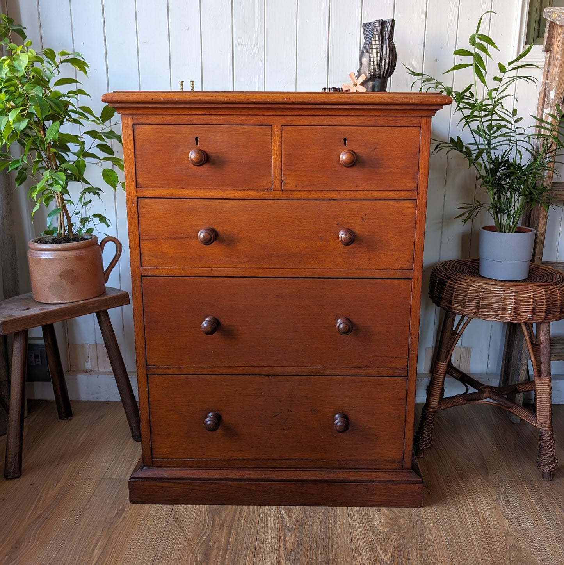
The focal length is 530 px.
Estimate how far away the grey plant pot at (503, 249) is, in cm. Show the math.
Opposite edges: (478, 253), (532, 253)
Real size ≈ 15.9 cm
Size in the image = 532 − 478 = 54 px
Depth = focal length × real size ÷ size in the image = 530 × 15.9 ÷ 54 = 156.1 cm
